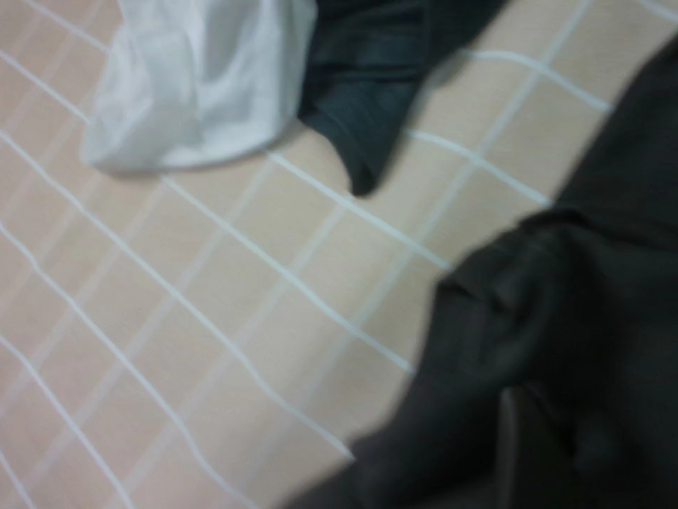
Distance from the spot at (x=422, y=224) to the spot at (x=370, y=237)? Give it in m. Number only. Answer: 0.023
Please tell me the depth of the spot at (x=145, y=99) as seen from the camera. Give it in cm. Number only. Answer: 30.9
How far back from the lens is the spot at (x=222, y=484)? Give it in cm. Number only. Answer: 25.6
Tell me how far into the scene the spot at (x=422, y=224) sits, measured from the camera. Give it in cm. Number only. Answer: 24.5
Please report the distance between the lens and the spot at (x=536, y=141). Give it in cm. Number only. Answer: 23.2
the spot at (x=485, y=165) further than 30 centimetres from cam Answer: nope
